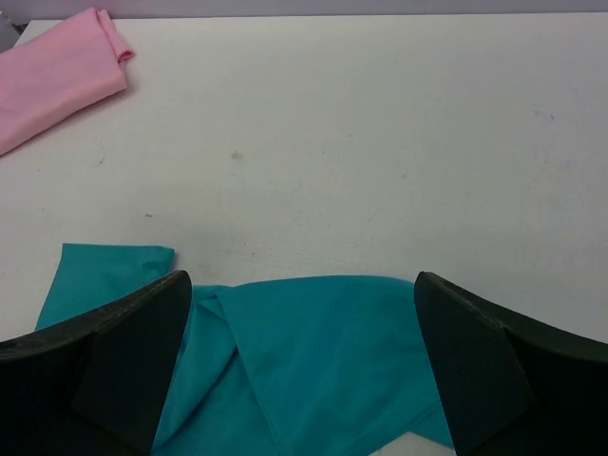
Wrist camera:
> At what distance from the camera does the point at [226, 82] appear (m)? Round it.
About 0.52 metres
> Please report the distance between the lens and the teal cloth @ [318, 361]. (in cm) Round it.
About 32 centimetres
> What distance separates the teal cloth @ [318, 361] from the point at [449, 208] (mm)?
About 204 millimetres
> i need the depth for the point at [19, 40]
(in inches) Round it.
About 26 inches
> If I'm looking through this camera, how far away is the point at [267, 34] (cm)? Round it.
About 55 centimetres
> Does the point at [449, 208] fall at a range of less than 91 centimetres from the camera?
Yes
